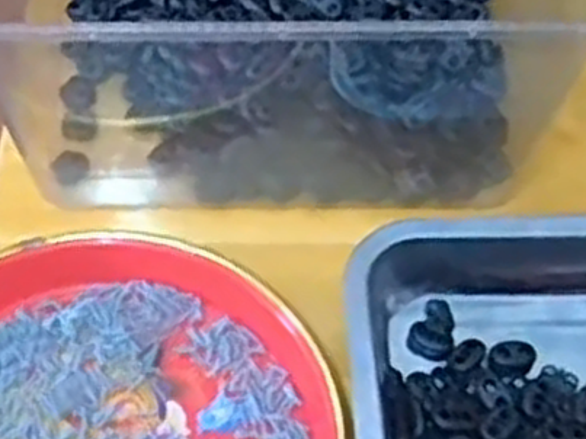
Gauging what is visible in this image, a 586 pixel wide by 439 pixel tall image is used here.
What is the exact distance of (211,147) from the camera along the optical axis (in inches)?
23.18

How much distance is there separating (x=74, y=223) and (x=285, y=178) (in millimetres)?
116

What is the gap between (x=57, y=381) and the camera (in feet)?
1.65

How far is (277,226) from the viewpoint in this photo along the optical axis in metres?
0.58

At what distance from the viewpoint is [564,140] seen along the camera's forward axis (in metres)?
0.64

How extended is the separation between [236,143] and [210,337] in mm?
115

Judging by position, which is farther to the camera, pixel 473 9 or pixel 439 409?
pixel 473 9

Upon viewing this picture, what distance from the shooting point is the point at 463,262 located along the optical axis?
1.799ft

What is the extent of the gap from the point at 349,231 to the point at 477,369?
0.10 m

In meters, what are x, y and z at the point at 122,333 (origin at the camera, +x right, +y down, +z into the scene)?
(-0.083, 0.055, 0.518)

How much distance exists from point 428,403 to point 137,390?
13.7 cm

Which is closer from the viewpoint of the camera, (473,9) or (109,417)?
(109,417)

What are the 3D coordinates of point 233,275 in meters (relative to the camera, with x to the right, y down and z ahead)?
(-0.029, 0.027, 0.522)

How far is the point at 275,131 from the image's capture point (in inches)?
23.10

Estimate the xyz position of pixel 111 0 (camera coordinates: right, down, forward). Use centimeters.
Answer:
(-11.0, -13.1, 65.5)

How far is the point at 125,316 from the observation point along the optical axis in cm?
52.5

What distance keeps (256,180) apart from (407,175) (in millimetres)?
80

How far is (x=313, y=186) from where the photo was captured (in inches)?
22.90

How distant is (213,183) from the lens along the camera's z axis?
58.3 cm

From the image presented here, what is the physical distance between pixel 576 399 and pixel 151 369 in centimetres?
20.4
